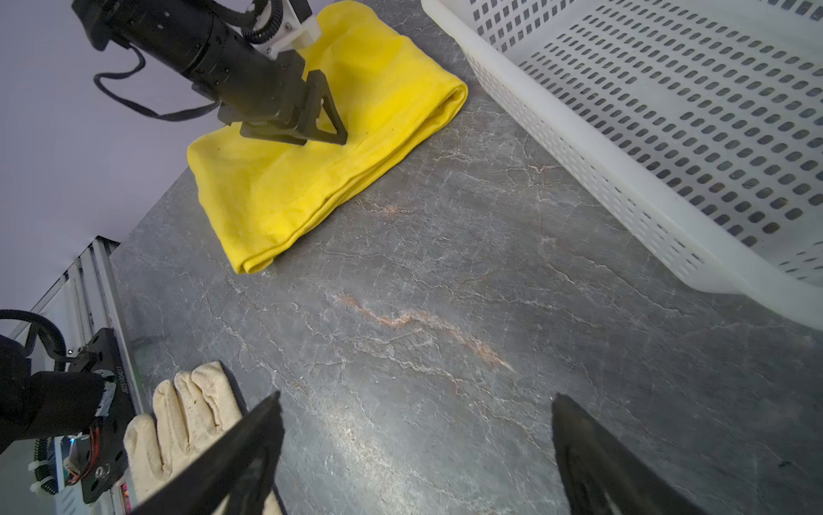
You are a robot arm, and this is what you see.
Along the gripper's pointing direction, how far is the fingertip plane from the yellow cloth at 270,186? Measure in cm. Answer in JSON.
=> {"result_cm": 29.3}
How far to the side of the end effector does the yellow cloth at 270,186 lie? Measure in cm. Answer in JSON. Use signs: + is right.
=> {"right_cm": -18.0}
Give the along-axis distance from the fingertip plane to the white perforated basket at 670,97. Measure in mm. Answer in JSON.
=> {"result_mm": 218}
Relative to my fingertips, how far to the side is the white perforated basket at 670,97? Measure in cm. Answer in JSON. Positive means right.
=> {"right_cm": 22.2}
